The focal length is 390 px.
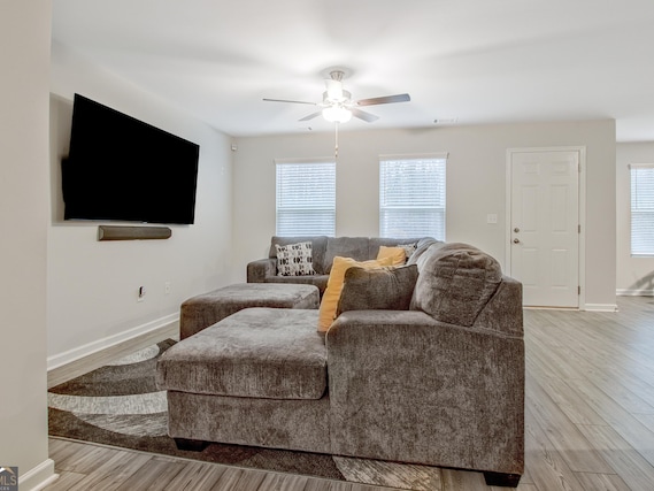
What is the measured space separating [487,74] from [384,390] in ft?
10.1

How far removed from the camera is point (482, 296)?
1476 mm

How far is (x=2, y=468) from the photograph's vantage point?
128 cm

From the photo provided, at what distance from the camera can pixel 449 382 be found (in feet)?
4.91

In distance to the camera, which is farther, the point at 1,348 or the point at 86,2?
the point at 86,2

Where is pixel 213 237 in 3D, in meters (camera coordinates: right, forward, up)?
(-1.53, 5.14, 0.11)

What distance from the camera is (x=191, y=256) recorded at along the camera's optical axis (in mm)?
4616

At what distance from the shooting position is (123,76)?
337cm

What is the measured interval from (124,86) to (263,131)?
7.06ft

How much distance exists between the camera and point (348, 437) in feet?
5.12

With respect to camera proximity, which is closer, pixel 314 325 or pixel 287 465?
pixel 287 465

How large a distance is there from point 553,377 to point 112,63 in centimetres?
411

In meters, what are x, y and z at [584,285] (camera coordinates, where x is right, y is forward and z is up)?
(3.24, 5.00, -0.51)

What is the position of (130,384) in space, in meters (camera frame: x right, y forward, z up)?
(-1.25, 2.41, -0.89)

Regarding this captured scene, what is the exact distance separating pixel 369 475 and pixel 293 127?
4419 mm

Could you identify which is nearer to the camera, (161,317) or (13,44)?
(13,44)

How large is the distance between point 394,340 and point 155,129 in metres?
3.24

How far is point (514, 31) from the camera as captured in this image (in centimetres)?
272

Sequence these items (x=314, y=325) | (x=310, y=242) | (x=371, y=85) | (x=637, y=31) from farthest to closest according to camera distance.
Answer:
(x=310, y=242) → (x=371, y=85) → (x=637, y=31) → (x=314, y=325)

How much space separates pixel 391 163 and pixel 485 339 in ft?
13.6

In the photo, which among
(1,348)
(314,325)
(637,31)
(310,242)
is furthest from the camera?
(310,242)

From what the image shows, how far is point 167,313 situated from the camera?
4.17 meters

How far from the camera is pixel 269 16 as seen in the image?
247 centimetres
